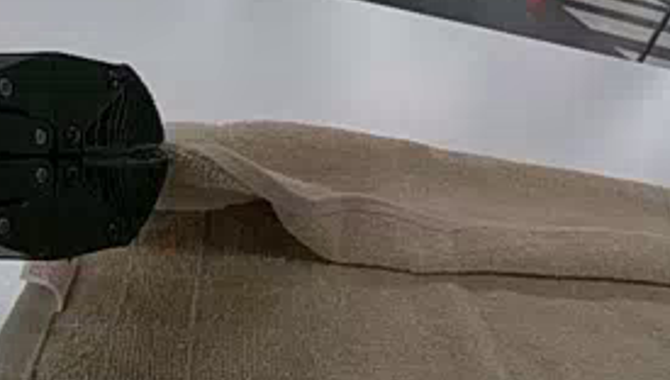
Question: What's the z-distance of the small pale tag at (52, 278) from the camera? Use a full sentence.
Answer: The camera is separated from the small pale tag at (52, 278) by 23.0 cm.

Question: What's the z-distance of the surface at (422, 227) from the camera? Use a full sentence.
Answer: The camera is separated from the surface at (422, 227) by 29.8 cm.

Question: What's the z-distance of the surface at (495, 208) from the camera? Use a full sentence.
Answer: The camera is separated from the surface at (495, 208) by 34.8 cm.

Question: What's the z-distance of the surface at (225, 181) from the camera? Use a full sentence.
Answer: The camera is separated from the surface at (225, 181) by 24.1 cm.

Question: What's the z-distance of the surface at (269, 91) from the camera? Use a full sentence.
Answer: The camera is separated from the surface at (269, 91) by 41.7 cm.

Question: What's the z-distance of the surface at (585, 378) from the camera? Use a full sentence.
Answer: The camera is separated from the surface at (585, 378) by 26.1 cm.

